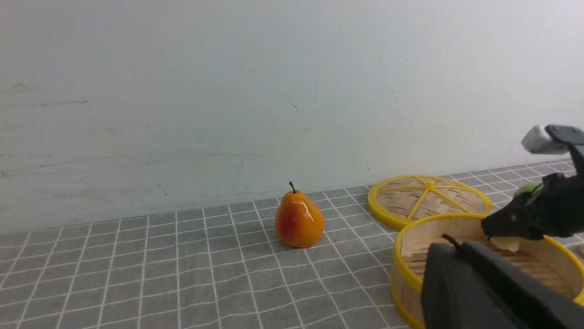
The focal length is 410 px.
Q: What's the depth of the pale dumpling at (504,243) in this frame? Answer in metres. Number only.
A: 0.482
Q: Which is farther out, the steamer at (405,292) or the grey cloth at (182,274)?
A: grey cloth
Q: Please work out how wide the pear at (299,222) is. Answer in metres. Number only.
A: 0.078
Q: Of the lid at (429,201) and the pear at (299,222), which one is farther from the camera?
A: lid
